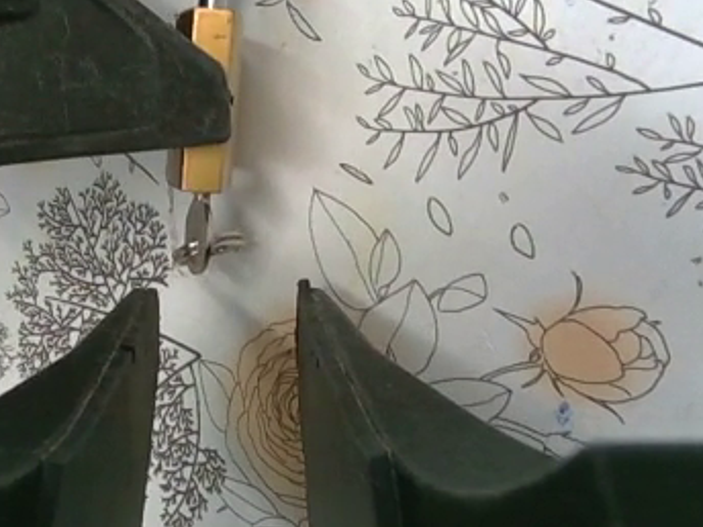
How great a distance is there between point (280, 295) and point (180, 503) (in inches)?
2.11

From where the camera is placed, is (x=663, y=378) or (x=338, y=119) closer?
(x=663, y=378)

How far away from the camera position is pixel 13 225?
0.201 metres

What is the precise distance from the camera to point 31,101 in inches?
4.65

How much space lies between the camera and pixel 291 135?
164 millimetres

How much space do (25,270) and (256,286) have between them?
0.234 feet

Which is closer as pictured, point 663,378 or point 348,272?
point 663,378

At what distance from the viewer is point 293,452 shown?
0.165 meters

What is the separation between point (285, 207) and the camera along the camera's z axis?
0.165 metres

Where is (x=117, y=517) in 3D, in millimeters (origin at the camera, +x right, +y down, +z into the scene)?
(-28, 31, 96)

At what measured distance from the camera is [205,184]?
0.134 m

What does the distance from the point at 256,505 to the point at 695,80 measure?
11.4 cm

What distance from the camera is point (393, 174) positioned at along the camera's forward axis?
6.08 inches

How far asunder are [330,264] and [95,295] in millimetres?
64

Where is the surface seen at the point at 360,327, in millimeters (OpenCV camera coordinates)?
(1, 12, 158)

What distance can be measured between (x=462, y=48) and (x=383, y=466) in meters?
0.095

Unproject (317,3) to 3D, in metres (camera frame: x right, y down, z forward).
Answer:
(-0.007, -0.053, 0.160)

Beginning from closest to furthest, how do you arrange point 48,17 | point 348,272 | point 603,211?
1. point 48,17
2. point 603,211
3. point 348,272

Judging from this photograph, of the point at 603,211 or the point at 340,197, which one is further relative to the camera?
the point at 340,197

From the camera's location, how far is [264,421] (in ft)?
0.551

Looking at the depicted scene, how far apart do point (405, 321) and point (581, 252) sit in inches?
1.33

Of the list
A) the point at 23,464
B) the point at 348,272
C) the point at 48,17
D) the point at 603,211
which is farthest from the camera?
the point at 348,272

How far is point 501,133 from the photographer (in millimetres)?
145
